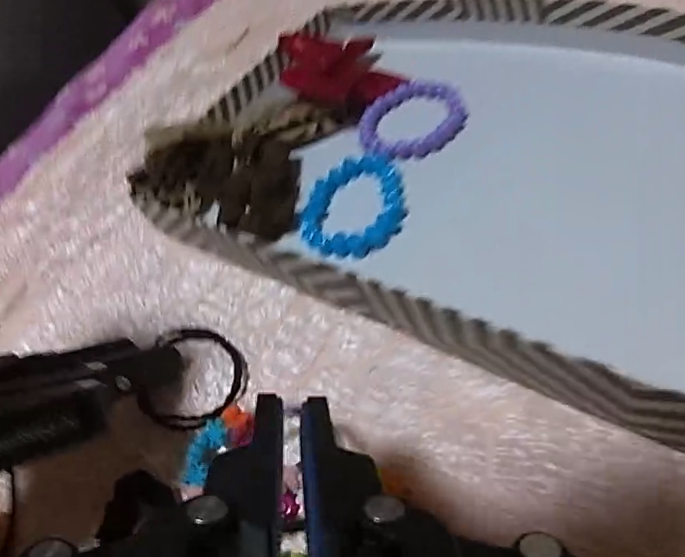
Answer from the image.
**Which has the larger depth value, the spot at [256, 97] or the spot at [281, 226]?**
spot at [256, 97]

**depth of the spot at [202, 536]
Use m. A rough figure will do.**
0.07

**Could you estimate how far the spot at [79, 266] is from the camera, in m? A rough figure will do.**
0.33

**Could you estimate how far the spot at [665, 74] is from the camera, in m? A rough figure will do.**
0.23

